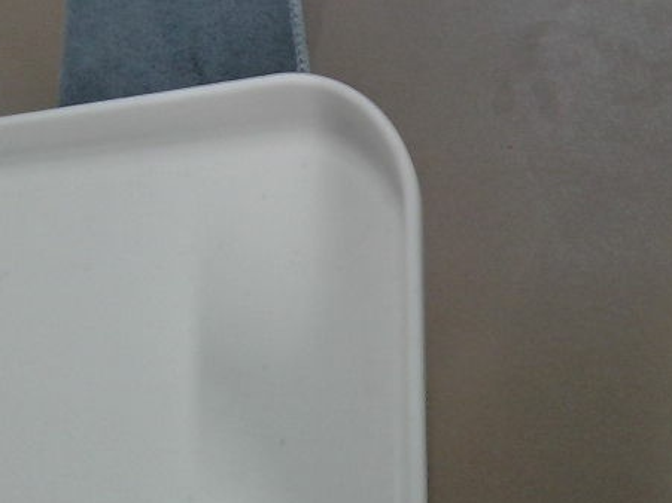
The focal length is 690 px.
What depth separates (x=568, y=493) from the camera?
0.878ft

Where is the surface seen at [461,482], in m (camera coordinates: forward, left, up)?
(0.280, -0.051, -0.095)

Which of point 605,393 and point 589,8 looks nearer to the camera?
point 605,393

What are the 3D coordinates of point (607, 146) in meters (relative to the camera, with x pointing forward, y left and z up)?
(0.280, -0.112, 0.043)

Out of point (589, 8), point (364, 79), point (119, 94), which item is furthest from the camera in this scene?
point (119, 94)

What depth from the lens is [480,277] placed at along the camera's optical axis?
0.950ft

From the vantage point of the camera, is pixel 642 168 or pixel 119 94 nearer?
pixel 642 168

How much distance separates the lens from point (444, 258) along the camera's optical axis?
0.295 metres

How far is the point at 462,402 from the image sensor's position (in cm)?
28.4

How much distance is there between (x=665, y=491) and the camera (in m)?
0.257

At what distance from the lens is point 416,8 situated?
31.6 cm

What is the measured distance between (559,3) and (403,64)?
0.072m

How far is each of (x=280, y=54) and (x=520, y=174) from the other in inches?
4.88

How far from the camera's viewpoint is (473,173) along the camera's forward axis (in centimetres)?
29.7

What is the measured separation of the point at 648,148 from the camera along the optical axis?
275 mm

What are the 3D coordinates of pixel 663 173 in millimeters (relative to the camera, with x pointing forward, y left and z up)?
(272, -131, 31)

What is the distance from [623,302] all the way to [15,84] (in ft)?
1.096

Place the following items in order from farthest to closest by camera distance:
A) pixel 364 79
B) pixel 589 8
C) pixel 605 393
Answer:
1. pixel 364 79
2. pixel 589 8
3. pixel 605 393

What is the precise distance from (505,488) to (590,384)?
5.4 centimetres

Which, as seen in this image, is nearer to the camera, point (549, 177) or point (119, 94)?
point (549, 177)

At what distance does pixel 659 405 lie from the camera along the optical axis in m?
0.261

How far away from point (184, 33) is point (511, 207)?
18.0 cm

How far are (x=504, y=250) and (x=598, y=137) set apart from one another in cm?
6.0
